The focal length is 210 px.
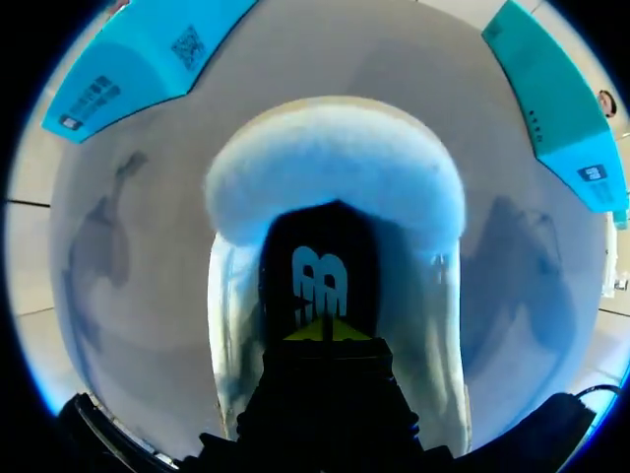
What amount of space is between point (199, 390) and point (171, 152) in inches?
9.03

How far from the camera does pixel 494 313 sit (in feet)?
0.466

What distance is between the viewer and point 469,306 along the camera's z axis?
14.1cm

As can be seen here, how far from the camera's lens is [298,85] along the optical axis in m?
0.138

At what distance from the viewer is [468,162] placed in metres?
0.142

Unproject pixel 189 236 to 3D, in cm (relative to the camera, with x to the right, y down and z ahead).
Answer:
(-10.9, -0.5, 13.5)

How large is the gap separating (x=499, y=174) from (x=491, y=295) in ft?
0.377

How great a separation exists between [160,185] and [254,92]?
4.58 inches

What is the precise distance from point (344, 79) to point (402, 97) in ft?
0.173

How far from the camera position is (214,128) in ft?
0.445

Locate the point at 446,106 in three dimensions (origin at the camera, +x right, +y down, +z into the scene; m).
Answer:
(0.111, -0.128, 0.142)

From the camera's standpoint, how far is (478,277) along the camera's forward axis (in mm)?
141

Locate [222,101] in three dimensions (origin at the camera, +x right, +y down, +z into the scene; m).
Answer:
(-0.095, -0.125, 0.136)

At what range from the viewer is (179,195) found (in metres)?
0.135

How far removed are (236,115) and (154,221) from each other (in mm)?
116

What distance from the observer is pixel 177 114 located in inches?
5.28

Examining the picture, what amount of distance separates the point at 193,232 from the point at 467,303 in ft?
0.749

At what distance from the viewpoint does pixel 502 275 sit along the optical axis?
14.2 cm
